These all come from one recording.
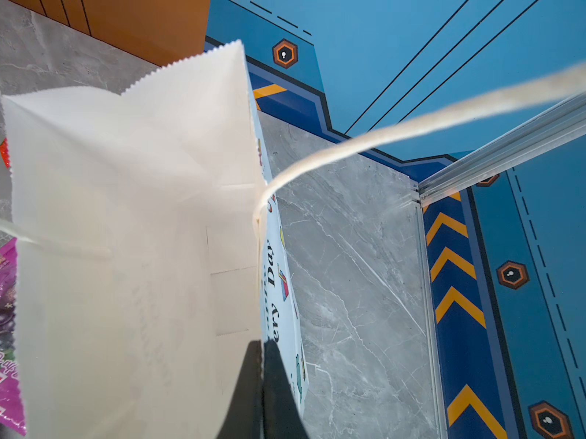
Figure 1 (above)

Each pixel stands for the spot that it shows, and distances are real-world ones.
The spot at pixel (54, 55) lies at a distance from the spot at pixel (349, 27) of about 46.7 cm.
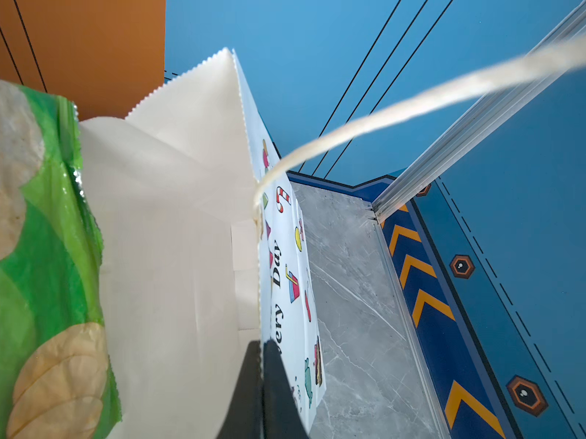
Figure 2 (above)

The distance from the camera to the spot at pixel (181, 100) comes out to 10.0 cm.
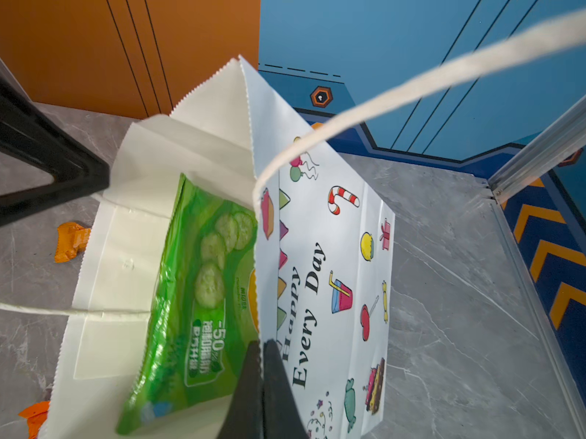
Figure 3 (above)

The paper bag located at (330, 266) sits 18.4 cm from the camera.
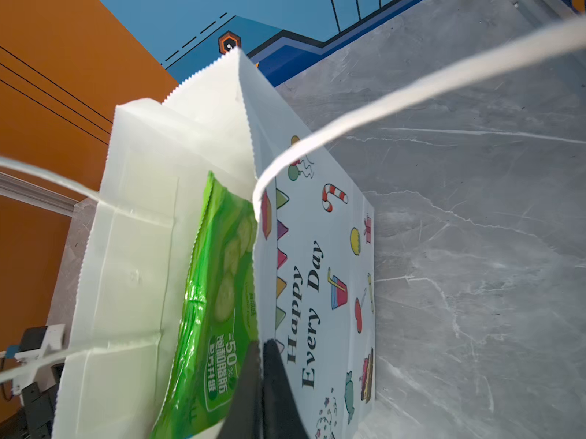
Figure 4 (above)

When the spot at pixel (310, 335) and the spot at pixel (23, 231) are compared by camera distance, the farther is the spot at pixel (23, 231).
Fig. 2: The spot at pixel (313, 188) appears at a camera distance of 63.7 cm.
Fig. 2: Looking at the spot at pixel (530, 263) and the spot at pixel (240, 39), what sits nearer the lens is the spot at pixel (240, 39).
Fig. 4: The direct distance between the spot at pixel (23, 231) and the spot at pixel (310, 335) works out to 92.2 cm.
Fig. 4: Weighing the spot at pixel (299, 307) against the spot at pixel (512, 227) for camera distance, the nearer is the spot at pixel (299, 307).
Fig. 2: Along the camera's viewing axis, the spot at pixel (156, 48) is 36.9 cm out.
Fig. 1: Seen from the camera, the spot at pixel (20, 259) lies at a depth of 9.1 cm.
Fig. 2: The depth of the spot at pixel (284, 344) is 11.7 cm.
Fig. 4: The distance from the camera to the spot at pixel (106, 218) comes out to 15.5 cm.
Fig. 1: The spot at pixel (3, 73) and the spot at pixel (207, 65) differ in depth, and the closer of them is the spot at pixel (207, 65).
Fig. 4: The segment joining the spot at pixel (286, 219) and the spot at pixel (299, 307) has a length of 4.6 cm.
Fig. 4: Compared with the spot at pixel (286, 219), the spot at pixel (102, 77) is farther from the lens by 31.4 cm.
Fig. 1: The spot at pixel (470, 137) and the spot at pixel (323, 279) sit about 40.8 cm from each other.
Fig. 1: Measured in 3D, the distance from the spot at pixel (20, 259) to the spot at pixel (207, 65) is 10.8 cm.
